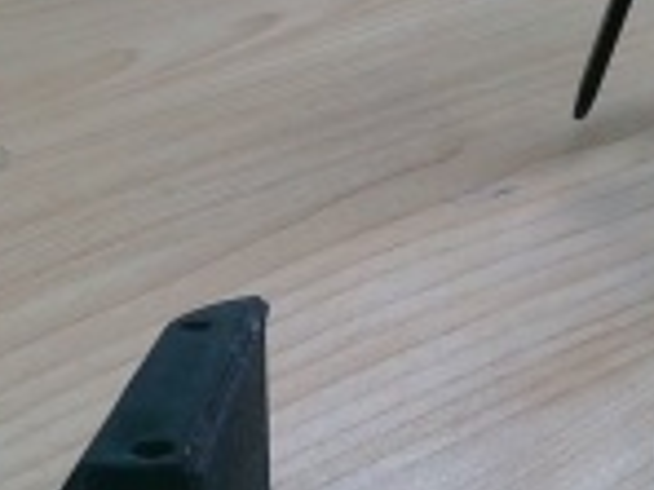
The real-world distance between pixel (302, 46) and pixel (77, 240) is approximately 4.3 inches.
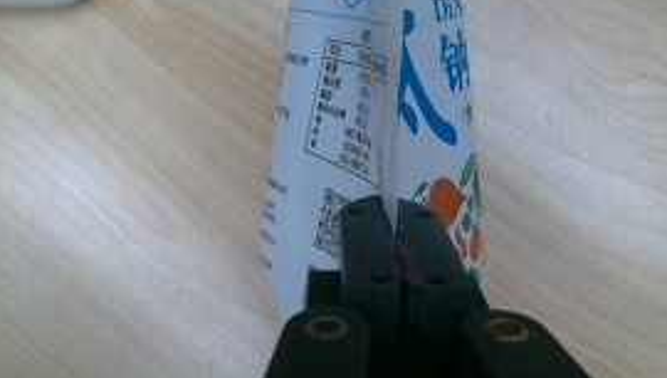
The real-world distance between pixel (3, 196) and pixel (223, 122) is approximately 3.5 inches.
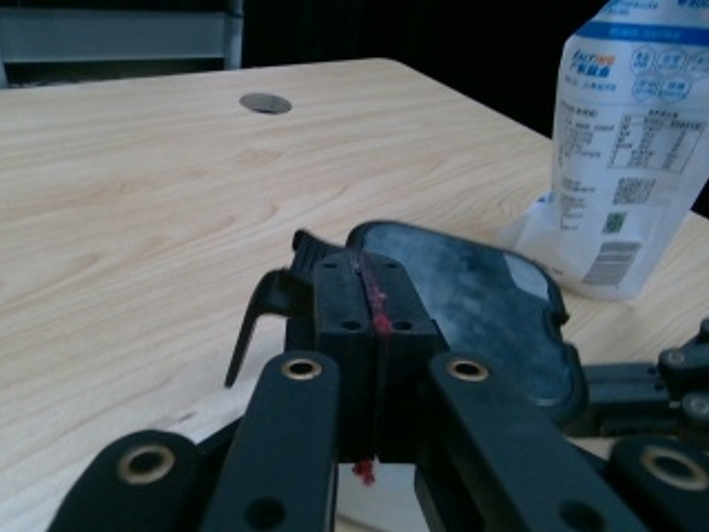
The real-world distance between pixel (568, 58) and pixel (523, 382) is approximately 7.8 inches.
